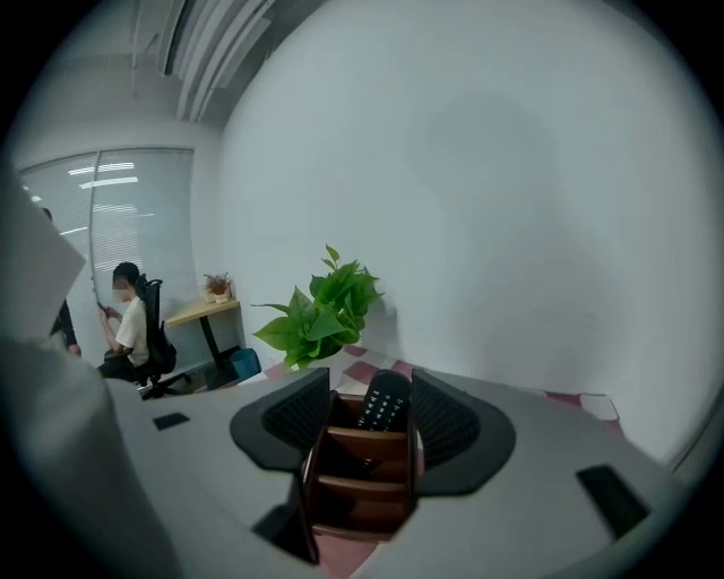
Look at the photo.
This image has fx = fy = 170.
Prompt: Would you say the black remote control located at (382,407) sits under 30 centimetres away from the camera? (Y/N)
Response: Y.

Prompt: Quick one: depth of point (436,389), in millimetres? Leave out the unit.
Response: 69

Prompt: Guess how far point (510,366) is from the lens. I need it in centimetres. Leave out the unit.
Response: 27.1

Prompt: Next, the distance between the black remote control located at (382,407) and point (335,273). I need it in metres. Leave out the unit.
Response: 0.259

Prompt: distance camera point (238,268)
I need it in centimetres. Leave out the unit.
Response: 103.9

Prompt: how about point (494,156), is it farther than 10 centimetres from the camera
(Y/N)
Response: Y.

